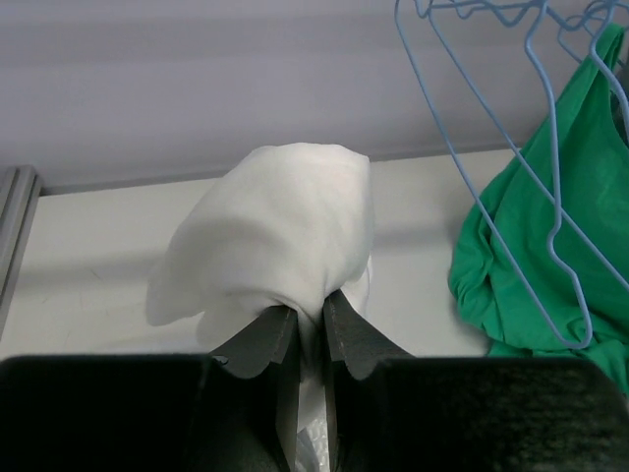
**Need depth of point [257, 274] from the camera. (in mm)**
120 millimeters

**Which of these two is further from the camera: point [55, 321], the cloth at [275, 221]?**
point [55, 321]

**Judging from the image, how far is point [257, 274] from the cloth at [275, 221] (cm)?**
1.9 centimeters

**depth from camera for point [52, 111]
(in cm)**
59.0 centimeters

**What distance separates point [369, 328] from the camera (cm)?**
9.5 centimeters

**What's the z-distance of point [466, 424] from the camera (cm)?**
3.0 centimeters

